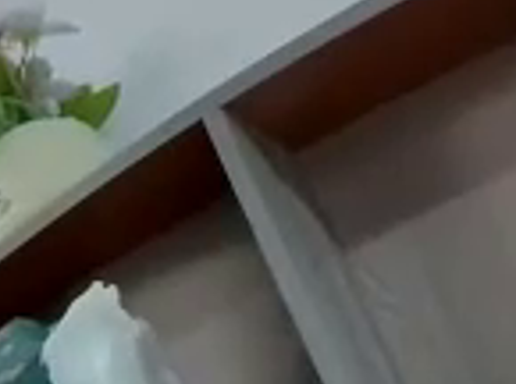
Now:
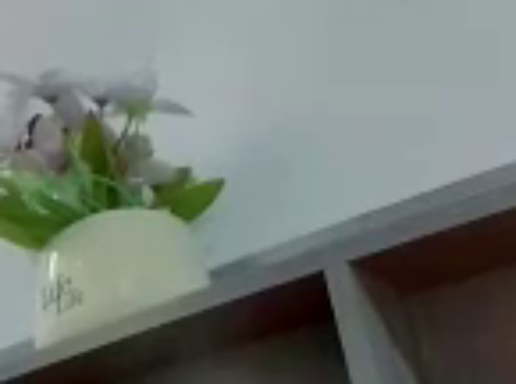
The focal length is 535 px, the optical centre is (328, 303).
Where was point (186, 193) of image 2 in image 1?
[89, 103]
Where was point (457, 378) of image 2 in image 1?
[353, 214]
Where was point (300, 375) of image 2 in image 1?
[215, 241]
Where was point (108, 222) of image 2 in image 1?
[21, 134]
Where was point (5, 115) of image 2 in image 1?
out of view
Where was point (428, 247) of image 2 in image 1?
[288, 85]
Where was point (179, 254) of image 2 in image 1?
[90, 152]
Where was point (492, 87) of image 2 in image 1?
out of view
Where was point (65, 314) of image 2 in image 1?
out of view
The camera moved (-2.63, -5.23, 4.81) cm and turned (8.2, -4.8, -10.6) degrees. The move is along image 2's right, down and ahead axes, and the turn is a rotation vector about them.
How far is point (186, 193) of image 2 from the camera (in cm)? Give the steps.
Same point in image 1: (89, 103)
Lens distortion: too large to triangulate
Depth: about 38.7 cm
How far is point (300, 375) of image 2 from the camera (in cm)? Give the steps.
Same point in image 1: (215, 241)
Lens distortion: small
With the camera's turn undone = (215, 241) rotated by (-8.2, 4.8, 10.6) degrees = (268, 303)
Parallax in y = 303 - 375 = -72 px
Pixels from centre = 303 - 303 = 0 px
Depth = (focal length * move down - pixels from centre * move ahead) / parallax = (535 * (-5.23) - 0 * 4.81) / (-72) = (-2798.05 - 0) / (-72) = -2798.05 / (-72) = 38.9 cm
